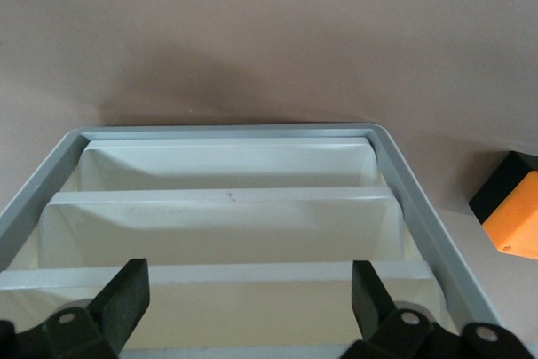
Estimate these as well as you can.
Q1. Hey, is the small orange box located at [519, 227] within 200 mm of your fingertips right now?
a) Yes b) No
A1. b

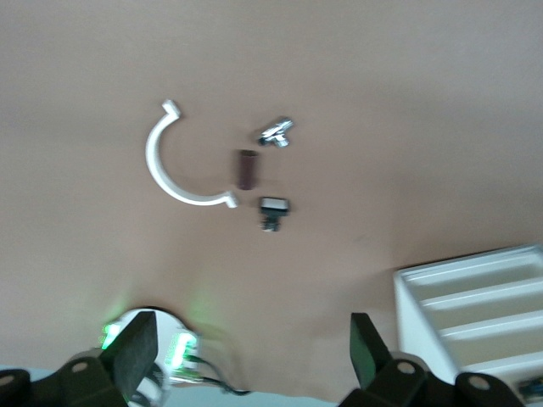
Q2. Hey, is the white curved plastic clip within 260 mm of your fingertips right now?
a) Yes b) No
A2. b

